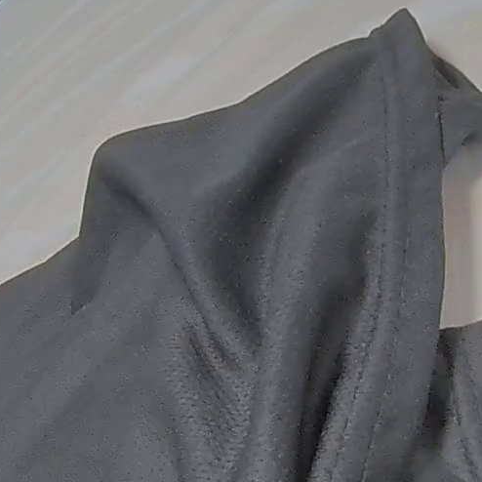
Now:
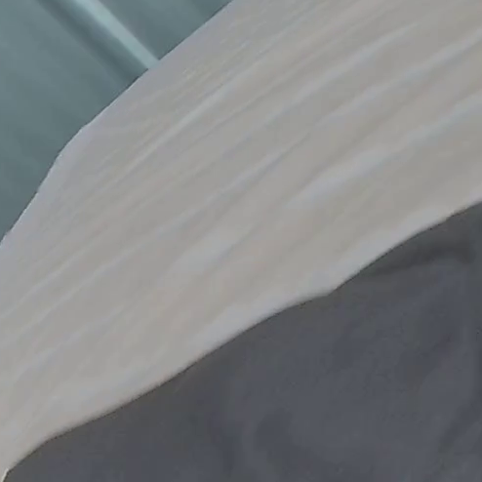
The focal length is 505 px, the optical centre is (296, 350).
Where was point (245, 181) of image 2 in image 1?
[197, 10]
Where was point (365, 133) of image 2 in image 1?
out of view
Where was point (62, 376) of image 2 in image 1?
out of view
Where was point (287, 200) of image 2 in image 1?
[253, 16]
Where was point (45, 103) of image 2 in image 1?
out of view
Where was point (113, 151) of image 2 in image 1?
[27, 24]
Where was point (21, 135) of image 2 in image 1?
out of view
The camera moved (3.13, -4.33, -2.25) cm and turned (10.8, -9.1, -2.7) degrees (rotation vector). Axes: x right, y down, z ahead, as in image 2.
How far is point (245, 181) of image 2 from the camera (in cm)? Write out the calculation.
Match in image 1: (197, 10)
Lens distortion: too large to triangulate
Estimated depth ≈ 35.6 cm
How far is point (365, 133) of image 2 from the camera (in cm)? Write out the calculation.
Match in image 1: out of view, so can't triangulate
Estimated depth ≈ 28.8 cm
